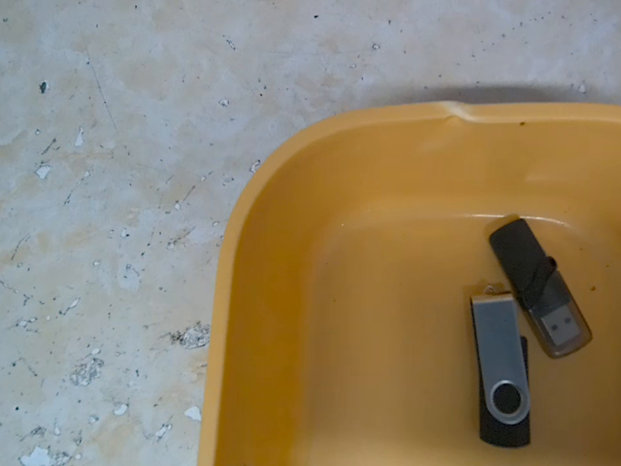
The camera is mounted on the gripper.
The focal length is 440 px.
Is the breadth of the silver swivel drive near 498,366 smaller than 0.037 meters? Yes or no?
yes

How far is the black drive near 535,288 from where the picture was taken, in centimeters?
Around 17.7 centimeters.

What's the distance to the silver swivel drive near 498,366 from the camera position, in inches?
I'd say 6.7 inches.

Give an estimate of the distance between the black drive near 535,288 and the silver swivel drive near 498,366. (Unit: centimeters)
Around 3.3 centimeters, point to point.

